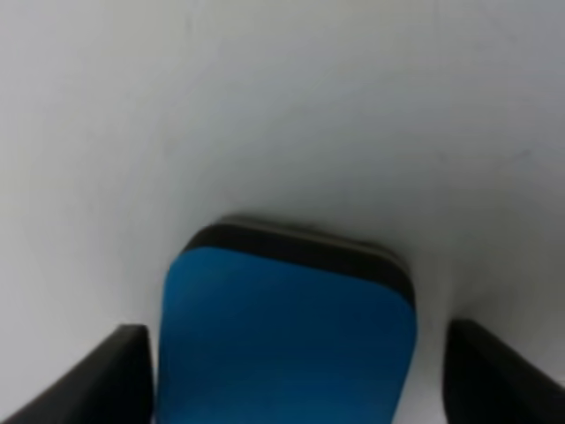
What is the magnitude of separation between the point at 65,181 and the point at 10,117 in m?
0.017

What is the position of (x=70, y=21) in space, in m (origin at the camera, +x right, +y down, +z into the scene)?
(-0.042, -0.038, 0.107)

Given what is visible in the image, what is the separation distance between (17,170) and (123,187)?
0.024 m

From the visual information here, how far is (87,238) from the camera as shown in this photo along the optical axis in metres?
0.125

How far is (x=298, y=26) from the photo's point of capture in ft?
0.339

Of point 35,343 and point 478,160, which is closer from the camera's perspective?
point 478,160

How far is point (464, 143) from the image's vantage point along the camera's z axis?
108 mm

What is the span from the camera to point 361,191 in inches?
4.50

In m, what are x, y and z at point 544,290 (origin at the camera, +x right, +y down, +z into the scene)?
(0.057, 0.017, 0.119)

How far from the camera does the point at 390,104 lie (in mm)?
107

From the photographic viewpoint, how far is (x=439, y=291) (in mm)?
121

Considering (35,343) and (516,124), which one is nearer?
(516,124)

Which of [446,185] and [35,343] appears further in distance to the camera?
[35,343]

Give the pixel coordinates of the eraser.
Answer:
[288,336]

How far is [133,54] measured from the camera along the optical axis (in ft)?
0.355

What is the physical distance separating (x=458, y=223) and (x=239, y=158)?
0.159 feet

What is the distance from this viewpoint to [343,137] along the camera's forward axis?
110mm

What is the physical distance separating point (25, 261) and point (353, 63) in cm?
8.8
